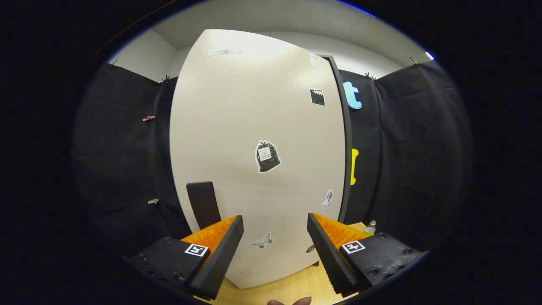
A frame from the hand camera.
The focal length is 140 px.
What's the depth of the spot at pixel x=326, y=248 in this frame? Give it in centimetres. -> 7.5 centimetres
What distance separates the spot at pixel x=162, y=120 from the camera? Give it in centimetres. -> 67.2 centimetres
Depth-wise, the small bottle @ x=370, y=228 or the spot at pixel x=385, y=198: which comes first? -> the small bottle @ x=370, y=228
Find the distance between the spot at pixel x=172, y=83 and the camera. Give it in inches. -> 26.6 inches
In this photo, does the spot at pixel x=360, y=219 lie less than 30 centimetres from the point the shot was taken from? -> no
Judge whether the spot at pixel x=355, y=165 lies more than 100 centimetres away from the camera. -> no
